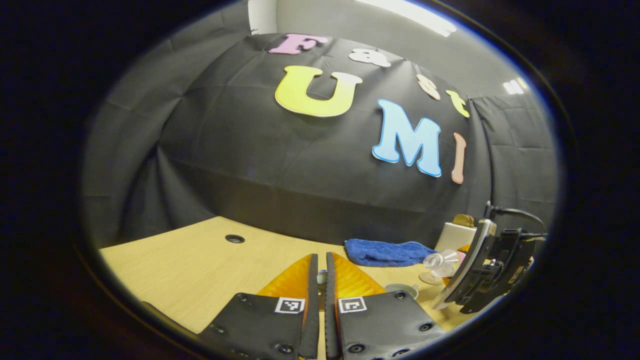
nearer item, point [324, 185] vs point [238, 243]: Point [238, 243]
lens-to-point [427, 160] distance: 59cm
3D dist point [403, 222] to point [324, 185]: 38cm
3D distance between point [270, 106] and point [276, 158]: 24cm
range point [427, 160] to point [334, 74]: 62cm
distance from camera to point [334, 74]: 58cm
